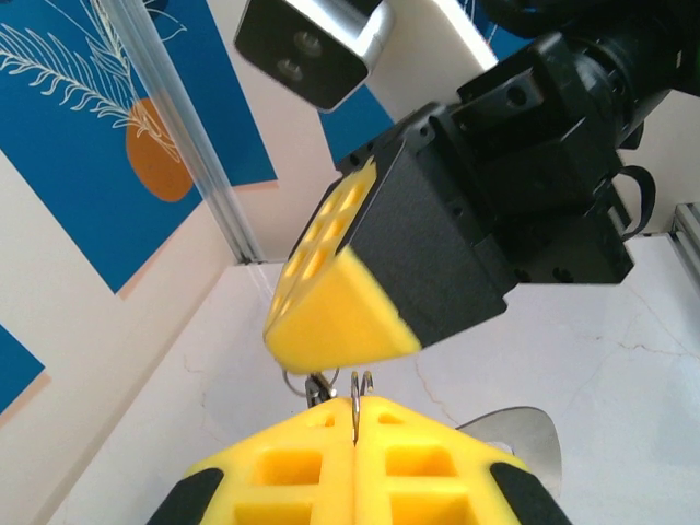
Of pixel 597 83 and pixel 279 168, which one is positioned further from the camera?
pixel 279 168

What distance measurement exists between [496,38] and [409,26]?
48.9 centimetres

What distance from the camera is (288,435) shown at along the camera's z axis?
7.4 centimetres

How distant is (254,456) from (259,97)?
67.8cm

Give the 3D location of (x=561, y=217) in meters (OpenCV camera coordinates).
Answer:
(0.058, -0.012, 0.118)

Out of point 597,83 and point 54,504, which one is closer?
point 597,83

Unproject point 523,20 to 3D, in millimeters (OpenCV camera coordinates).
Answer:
(67, -94, 165)

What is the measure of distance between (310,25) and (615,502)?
41.7cm

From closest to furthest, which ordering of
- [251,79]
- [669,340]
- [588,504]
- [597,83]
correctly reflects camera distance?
[597,83] → [588,504] → [669,340] → [251,79]

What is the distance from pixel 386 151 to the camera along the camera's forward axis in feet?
0.415

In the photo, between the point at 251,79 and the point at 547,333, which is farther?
the point at 251,79

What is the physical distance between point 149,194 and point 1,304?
0.259m

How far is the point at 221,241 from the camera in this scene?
0.817 m

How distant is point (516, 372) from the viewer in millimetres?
471

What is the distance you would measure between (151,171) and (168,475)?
0.437 m

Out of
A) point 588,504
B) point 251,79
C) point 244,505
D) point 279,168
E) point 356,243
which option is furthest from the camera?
point 279,168

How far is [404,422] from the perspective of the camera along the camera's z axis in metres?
0.078

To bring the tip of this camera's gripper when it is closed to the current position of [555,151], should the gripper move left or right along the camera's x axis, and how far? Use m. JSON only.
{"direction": "right", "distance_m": 0.051}

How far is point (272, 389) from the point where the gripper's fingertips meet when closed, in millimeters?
480

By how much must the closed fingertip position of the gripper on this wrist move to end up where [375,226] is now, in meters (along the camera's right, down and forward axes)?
(0.005, -0.044, 0.019)

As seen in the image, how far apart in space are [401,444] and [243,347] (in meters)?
0.586

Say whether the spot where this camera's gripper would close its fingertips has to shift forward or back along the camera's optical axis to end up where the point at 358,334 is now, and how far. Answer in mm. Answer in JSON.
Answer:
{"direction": "forward", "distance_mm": 22}

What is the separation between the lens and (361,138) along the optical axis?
2.204ft

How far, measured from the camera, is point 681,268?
521 millimetres

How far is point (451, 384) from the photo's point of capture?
0.481 m

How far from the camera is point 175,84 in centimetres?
67.9

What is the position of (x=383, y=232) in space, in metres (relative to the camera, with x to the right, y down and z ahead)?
(0.009, -0.008, 0.113)
